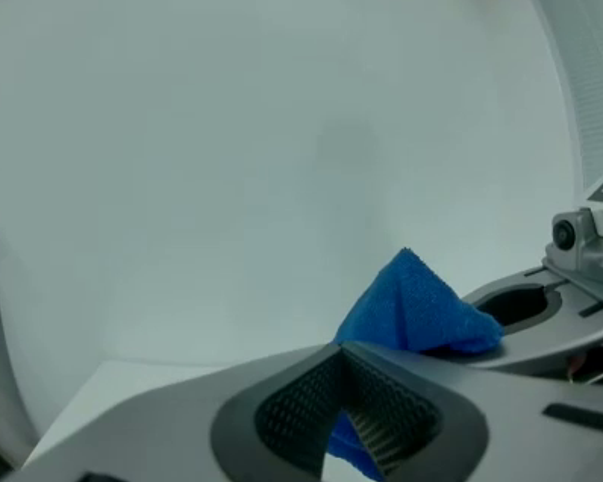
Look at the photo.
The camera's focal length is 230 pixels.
### Camera distance of pixel (232, 103)?
a: 0.46 metres
b: 0.70 metres
c: 1.08 metres
a

### Hey, which is nearer the camera, pixel (435, 287) or pixel (341, 243)?
a: pixel (341, 243)
b: pixel (435, 287)
b

### Let me know the depth of pixel (403, 64).
a: 0.53 metres
b: 1.17 metres
c: 0.79 metres
d: 0.36 metres
a

